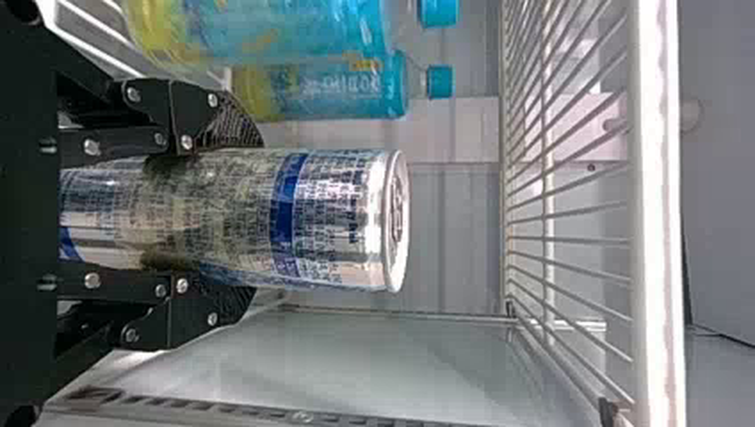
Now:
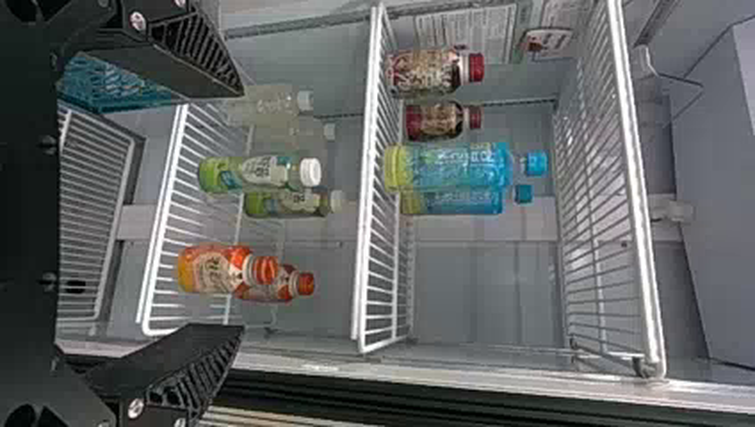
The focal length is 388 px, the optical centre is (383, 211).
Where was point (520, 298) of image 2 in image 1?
[444, 244]
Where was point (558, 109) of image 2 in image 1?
out of view
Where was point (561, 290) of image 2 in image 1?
[501, 236]
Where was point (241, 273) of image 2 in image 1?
out of view
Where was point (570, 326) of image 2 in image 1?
[508, 285]
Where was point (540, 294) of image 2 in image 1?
[471, 239]
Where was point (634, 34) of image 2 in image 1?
out of view
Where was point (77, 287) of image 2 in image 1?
out of view
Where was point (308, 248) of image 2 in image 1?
hidden
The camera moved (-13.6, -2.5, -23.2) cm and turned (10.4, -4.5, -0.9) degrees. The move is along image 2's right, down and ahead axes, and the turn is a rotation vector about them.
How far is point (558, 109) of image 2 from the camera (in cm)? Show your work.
Match in image 1: out of view, so can't triangulate
Depth ≈ 73.5 cm
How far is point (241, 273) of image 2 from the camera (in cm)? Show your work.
Match in image 1: out of view, so can't triangulate
Depth ≈ 50.9 cm
